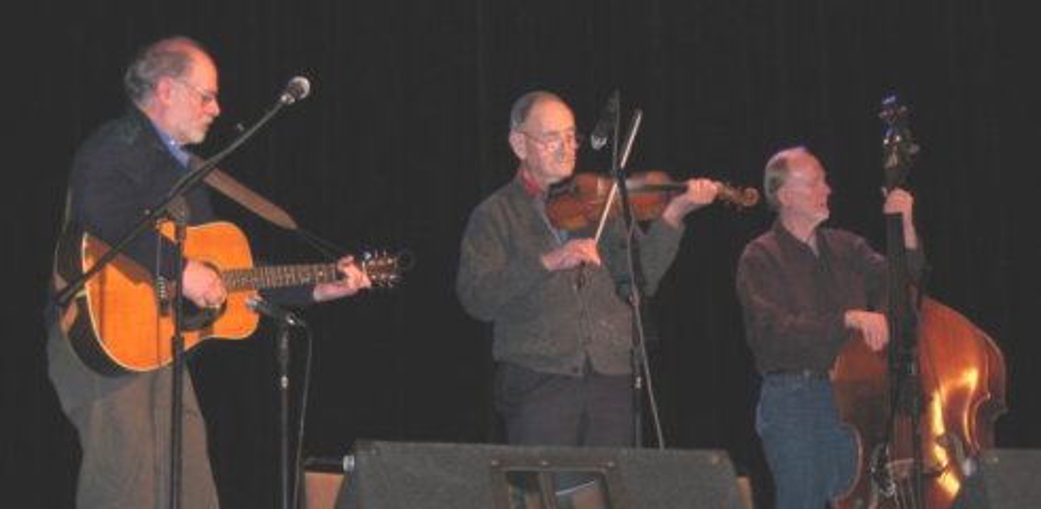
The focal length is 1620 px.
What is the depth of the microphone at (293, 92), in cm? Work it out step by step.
Edge pixels: (282, 91), (311, 91)
Physical size parallel to the image plane ≈ 7.2 cm
Apparent size = 311 - 282 = 29 px
Distance from the camera = focal length * physical size / apparent size = 1620 * 7.2 / 29 = 402.2 cm
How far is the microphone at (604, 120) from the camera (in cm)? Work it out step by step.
Edge pixels: (620, 92), (592, 148)
Physical size parallel to the image plane ≈ 18.0 cm
Apparent size = sqrt((620 - 592)^2 + (148 - 92)^2) = 63 px
Distance from the camera = focal length * physical size / apparent size = 1620 * 18.0 / 63 = 462.9 cm
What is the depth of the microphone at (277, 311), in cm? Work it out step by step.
Edge pixels: (248, 299), (307, 327)
Physical size parallel to the image plane ≈ 18.3 cm
Apparent size = sqrt((307 - 248)^2 + (327 - 299)^2) = 65 px
Distance from the camera = focal length * physical size / apparent size = 1620 * 18.3 / 65 = 456.1 cm
